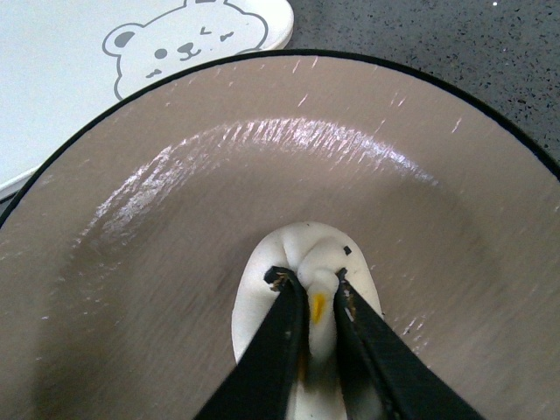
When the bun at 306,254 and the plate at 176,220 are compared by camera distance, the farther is the plate.
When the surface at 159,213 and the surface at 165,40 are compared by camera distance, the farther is the surface at 165,40.
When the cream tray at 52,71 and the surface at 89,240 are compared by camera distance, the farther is the cream tray at 52,71.
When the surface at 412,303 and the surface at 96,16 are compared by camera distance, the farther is the surface at 96,16.
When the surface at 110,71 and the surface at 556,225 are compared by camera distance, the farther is the surface at 110,71.
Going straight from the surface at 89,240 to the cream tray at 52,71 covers 188 mm.
